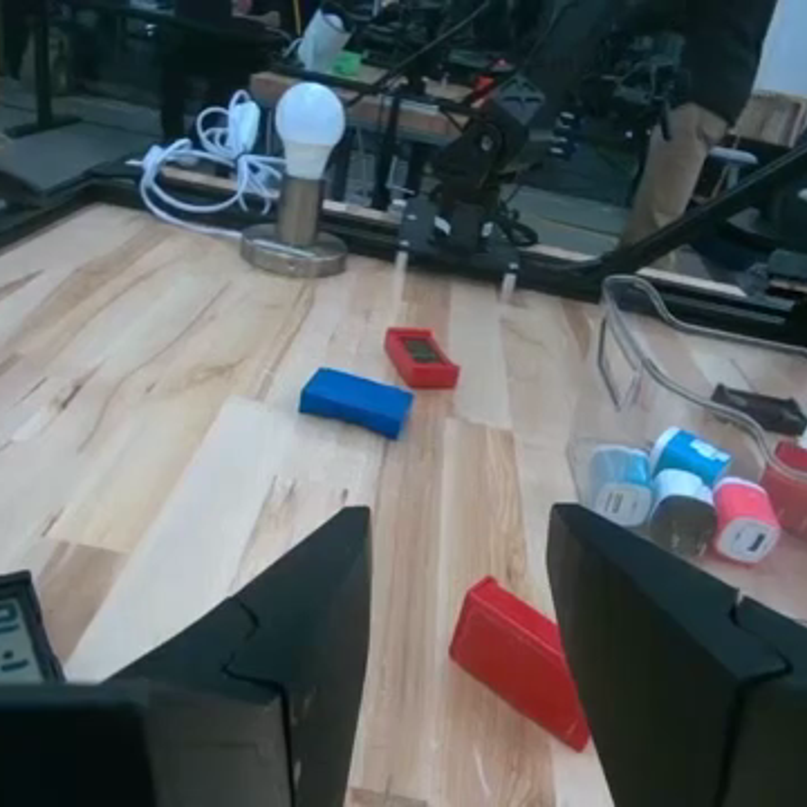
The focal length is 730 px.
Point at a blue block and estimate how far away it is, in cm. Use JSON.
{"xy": [341, 395], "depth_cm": 43.6}
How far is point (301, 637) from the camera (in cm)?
6.5
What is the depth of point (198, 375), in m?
0.46
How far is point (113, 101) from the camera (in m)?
4.72
